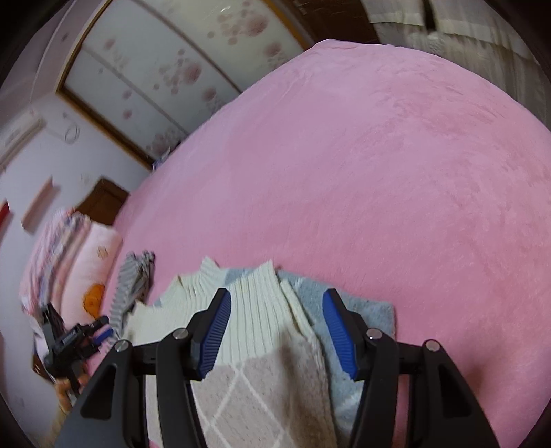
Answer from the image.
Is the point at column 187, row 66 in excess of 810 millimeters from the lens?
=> Yep
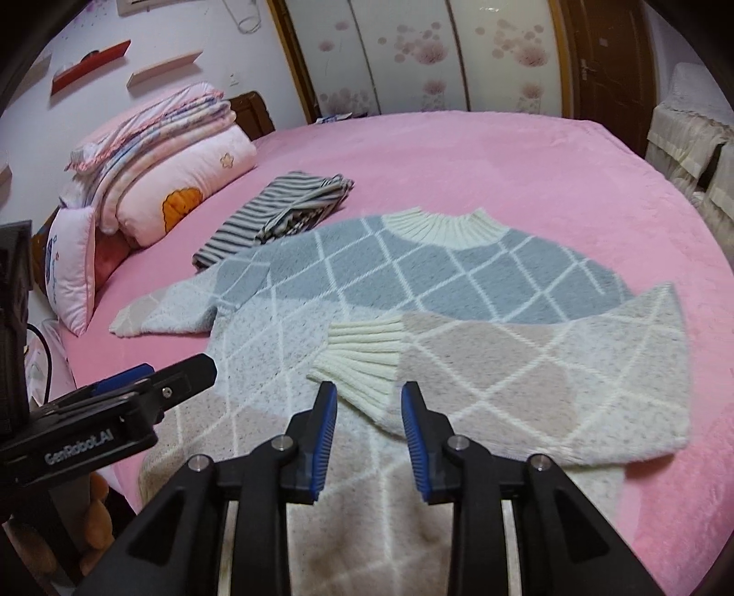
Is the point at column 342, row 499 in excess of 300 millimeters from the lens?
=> Nope
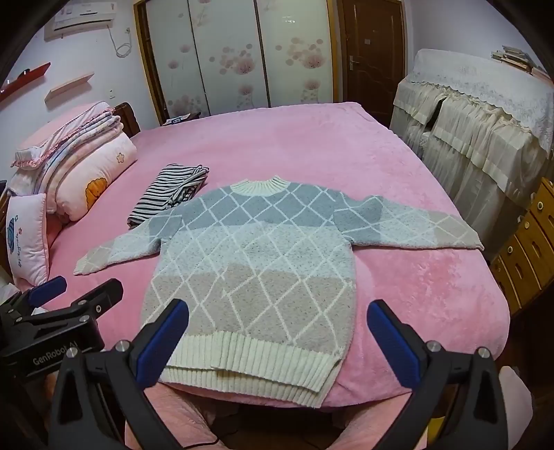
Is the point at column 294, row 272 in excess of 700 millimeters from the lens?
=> Nope
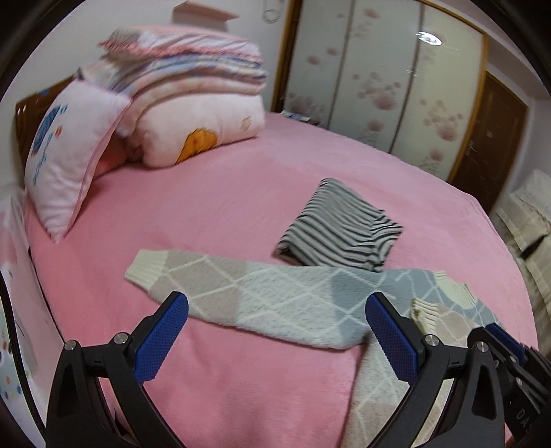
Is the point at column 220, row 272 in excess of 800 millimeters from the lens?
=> Nope
